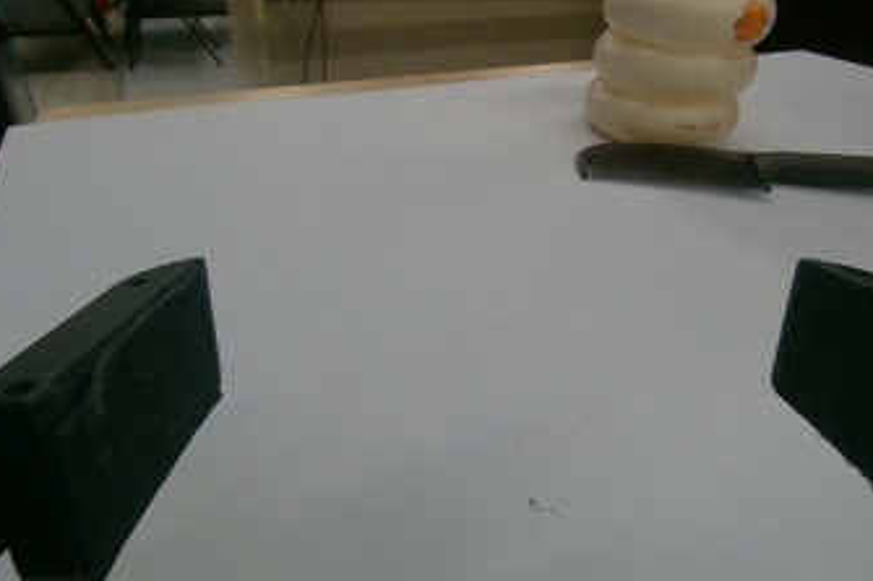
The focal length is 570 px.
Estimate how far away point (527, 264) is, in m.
0.255
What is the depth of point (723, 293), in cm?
24.2
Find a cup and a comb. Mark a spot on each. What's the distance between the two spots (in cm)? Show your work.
Cup: at (676, 63), depth ≈ 33.8 cm
Comb: at (720, 168), depth ≈ 33.6 cm
Offset across the image ≈ 6.8 cm
Depth offset = 33.8 - 33.6 = 0.2 cm
Straight-line distance = √(offset across the image² + depth offset²) = √(6.8² + 0.2²) = 6.8 cm
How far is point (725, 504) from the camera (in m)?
0.156
